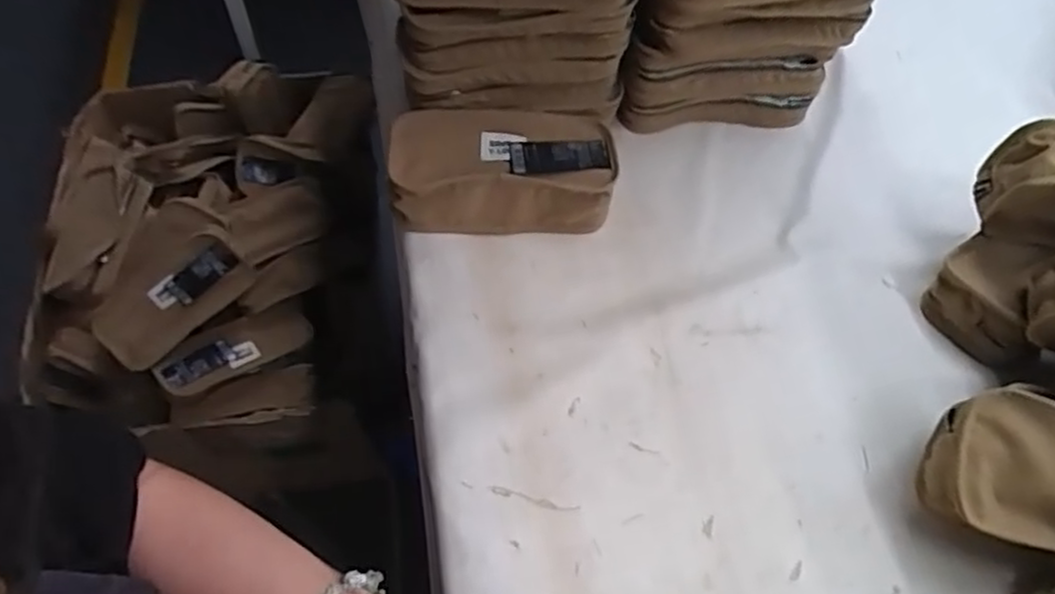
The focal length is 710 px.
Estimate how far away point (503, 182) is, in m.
0.586
